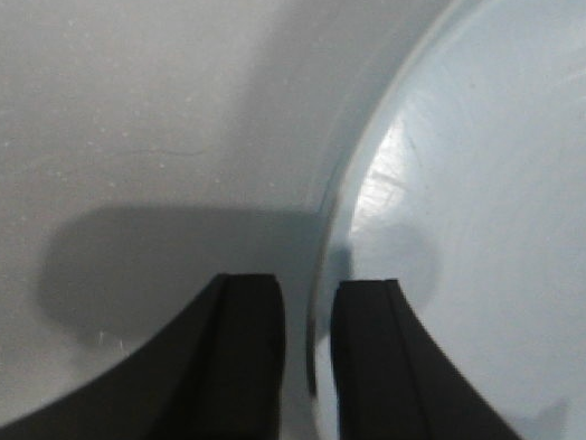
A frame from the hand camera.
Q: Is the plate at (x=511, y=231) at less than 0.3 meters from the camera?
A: yes
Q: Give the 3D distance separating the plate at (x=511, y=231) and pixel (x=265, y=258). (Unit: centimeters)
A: about 6.6 centimeters
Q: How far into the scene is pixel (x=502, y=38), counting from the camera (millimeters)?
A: about 125 millimeters
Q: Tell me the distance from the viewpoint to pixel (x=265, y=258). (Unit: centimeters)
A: about 12.6 centimeters
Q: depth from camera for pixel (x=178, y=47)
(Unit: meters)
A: about 0.105 meters
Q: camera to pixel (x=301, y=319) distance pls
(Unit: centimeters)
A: about 13.4 centimeters
